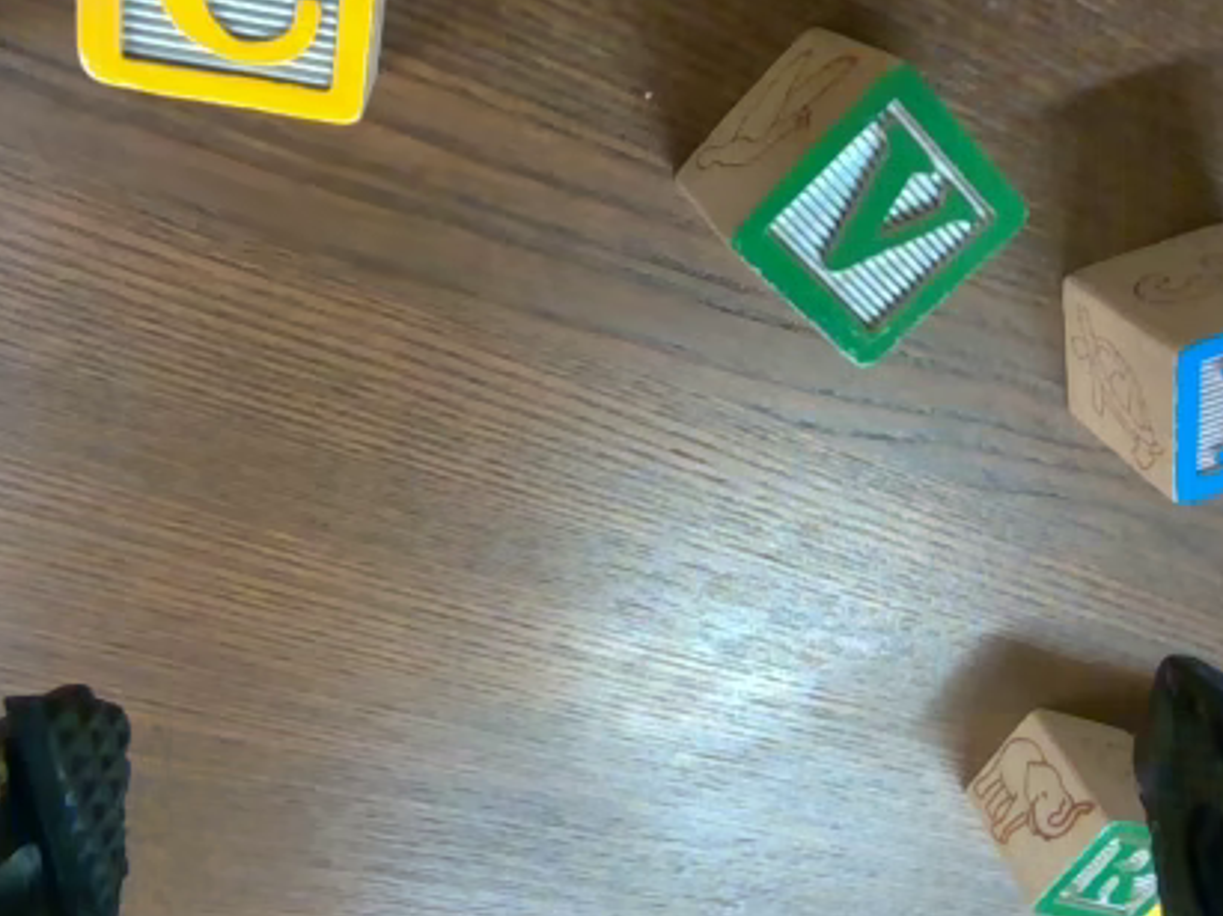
Does the green-bordered cube @ <861, 203> measure less than 2 centimeters from side to side?
no
How far away does the green-bordered cube @ <861, 203> sit from the point where this was shot in cm?
12 centimeters
